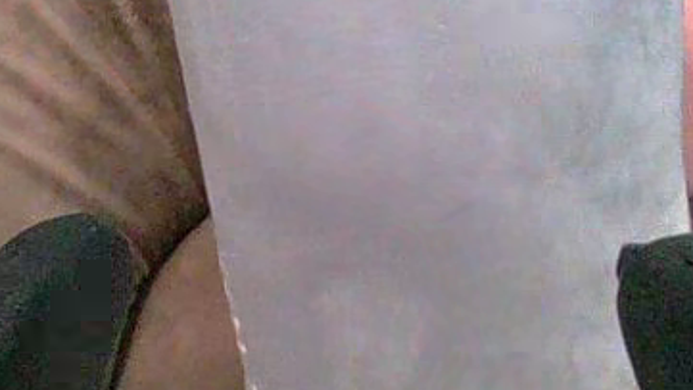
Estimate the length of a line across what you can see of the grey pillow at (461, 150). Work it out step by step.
Actual span ≈ 21.7 cm
Edge pixels: (201, 154), (681, 148)
Apparent span = sqrt((681 - 201)^2 + (154 - 148)^2) = 480 px
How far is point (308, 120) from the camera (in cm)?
33.3
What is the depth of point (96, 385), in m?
0.092
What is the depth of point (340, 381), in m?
0.396
